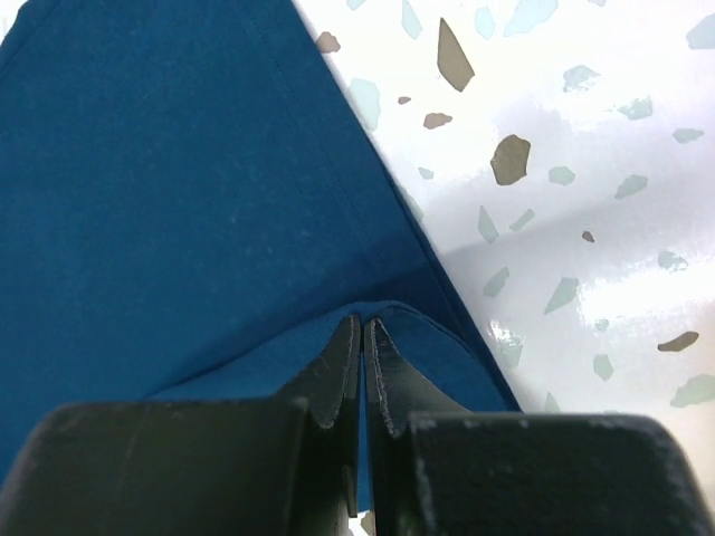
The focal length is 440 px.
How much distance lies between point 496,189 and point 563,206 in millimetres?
26

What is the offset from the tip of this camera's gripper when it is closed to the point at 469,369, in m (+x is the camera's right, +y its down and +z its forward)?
(0.047, 0.023, 0.043)

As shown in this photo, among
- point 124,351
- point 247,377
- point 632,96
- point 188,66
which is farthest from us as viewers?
point 124,351

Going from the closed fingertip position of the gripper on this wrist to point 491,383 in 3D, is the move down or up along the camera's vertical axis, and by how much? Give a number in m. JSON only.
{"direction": "down", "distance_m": 0.030}

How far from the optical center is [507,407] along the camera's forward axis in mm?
197

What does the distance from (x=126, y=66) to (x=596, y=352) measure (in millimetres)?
254

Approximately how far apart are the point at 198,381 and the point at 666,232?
24.1 cm

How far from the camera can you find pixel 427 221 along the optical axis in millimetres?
188

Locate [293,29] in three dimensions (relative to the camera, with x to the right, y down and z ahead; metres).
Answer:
(-0.031, -0.103, 0.183)

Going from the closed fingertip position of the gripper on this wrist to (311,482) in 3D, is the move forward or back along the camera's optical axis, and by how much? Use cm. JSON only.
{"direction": "back", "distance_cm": 10.6}

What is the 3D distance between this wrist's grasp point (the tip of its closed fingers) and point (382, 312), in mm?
46

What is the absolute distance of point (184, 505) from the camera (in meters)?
0.029

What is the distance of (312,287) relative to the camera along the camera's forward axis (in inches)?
8.36

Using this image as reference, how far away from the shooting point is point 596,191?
0.164 meters

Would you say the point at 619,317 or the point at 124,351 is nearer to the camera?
the point at 619,317

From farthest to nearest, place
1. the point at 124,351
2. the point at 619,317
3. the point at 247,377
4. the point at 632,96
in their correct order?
1. the point at 124,351
2. the point at 247,377
3. the point at 619,317
4. the point at 632,96

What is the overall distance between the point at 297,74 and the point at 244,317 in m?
0.121

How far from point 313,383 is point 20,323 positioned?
0.989 ft

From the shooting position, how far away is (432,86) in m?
0.172

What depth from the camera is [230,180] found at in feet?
0.696

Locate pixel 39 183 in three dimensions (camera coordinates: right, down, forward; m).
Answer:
(-0.192, -0.054, 0.254)

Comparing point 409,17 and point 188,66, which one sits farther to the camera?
point 188,66

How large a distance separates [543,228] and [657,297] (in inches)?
1.97

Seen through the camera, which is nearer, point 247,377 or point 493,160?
point 493,160

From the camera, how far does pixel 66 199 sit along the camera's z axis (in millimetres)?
251

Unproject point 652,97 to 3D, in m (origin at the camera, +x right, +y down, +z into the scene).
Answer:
(0.099, -0.061, 0.150)

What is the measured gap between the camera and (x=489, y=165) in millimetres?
173
